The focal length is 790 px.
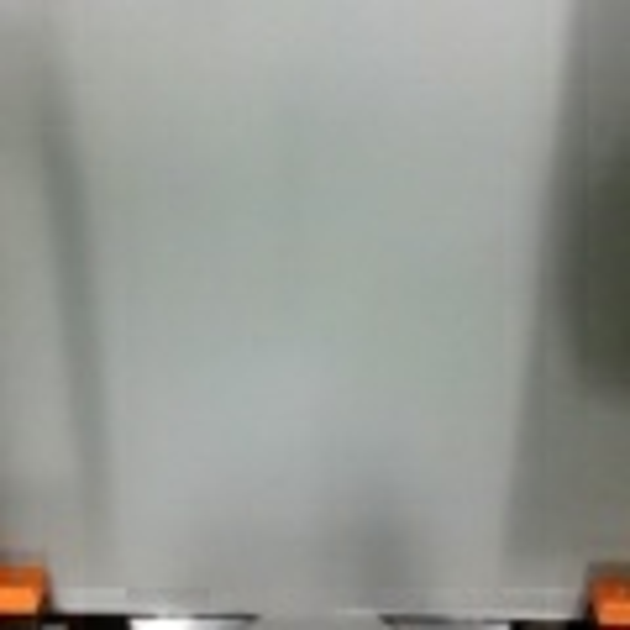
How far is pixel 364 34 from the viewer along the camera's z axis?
0.299 metres

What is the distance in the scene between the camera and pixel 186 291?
32.8cm

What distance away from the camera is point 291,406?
1.116 feet

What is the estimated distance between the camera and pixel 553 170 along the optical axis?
0.314 m

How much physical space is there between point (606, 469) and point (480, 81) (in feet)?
0.561

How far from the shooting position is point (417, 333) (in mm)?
331

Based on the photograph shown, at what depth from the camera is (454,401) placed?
0.338m

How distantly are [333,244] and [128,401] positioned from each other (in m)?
0.111

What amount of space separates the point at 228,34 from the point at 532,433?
0.203 meters

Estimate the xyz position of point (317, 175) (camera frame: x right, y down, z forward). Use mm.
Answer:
(-9, -65, 316)

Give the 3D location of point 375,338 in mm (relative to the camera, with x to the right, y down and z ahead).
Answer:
(15, -1, 332)

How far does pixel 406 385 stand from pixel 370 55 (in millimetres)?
133

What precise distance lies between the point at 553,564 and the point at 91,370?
0.719 feet

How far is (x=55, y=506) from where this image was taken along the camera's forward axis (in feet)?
1.156

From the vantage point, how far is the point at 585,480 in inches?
13.65

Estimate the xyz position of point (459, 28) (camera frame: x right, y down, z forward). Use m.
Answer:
(0.044, -0.115, 0.297)

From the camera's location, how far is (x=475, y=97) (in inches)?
12.05

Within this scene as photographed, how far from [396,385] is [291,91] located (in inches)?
4.97
